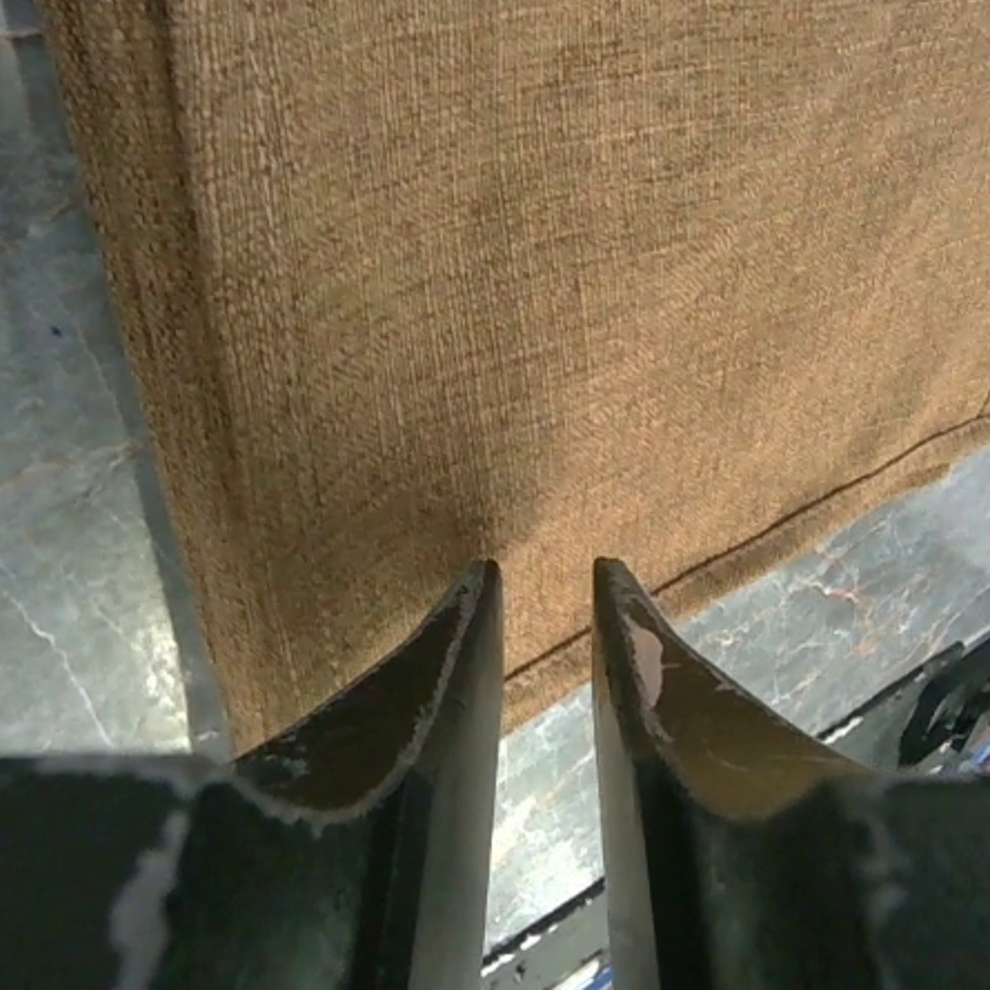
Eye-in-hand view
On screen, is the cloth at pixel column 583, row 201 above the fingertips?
yes

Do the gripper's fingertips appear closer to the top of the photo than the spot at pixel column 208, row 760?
yes

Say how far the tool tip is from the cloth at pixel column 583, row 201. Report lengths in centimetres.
5.9

